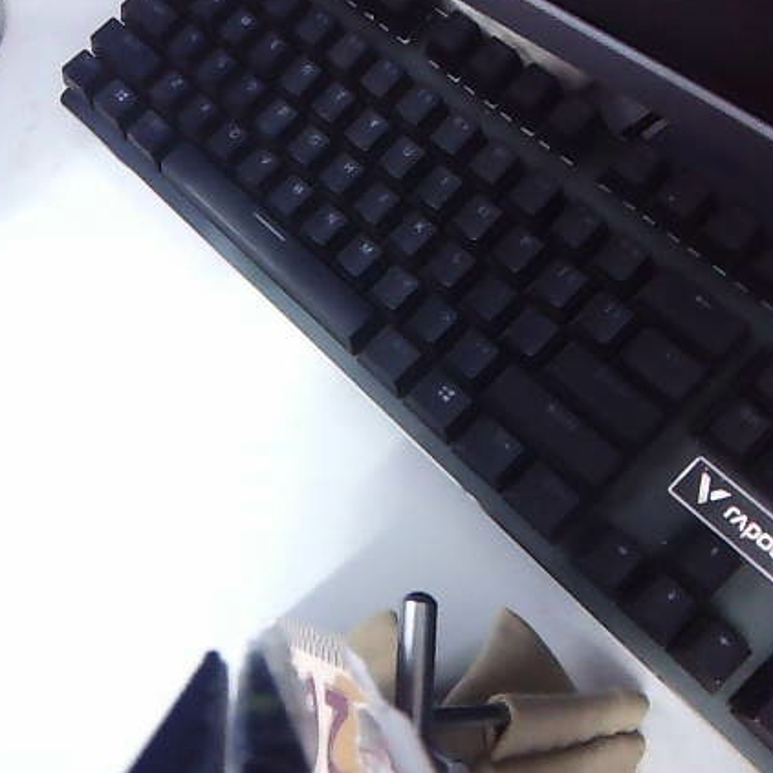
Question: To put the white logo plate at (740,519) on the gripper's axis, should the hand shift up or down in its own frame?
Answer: down

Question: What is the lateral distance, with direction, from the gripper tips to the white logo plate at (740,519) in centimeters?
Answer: right by 14.0 cm

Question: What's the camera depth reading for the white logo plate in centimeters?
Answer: 26.1 cm

